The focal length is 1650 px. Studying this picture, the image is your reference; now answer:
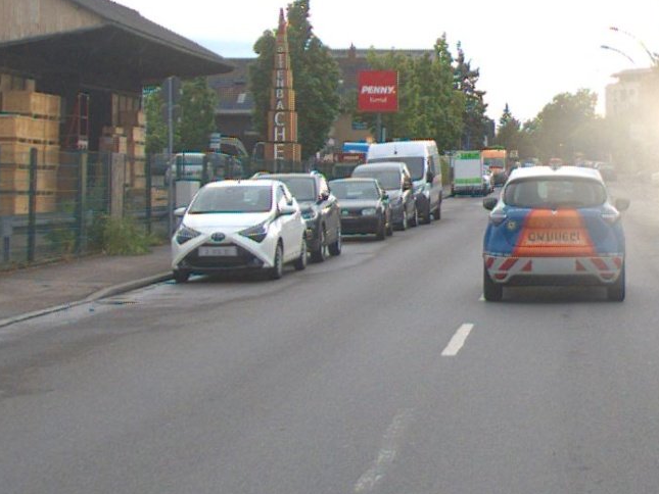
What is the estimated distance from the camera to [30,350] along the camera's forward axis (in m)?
15.7

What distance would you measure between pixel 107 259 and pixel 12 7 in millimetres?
21248

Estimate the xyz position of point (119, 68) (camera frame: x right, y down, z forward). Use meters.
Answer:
(-7.50, -6.17, 61.29)

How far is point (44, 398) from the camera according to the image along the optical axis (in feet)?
40.2

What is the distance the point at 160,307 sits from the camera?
67.7ft

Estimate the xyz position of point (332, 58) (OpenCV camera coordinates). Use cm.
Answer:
(14, -783, 7240)

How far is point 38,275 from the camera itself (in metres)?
24.8

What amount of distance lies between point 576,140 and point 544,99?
574 mm

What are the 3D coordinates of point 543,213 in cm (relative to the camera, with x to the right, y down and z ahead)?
(242, -35, 1870)

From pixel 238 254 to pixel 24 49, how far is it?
2910 cm

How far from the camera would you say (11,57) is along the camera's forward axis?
50688 millimetres

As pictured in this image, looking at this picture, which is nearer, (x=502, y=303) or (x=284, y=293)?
(x=502, y=303)

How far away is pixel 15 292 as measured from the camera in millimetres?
22119

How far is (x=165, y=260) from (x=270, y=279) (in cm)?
385

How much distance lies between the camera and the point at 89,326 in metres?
18.3

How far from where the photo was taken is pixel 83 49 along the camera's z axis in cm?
5258

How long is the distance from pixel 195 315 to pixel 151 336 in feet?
8.24

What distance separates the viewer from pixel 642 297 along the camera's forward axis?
19813 millimetres

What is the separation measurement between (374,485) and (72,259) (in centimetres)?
2054
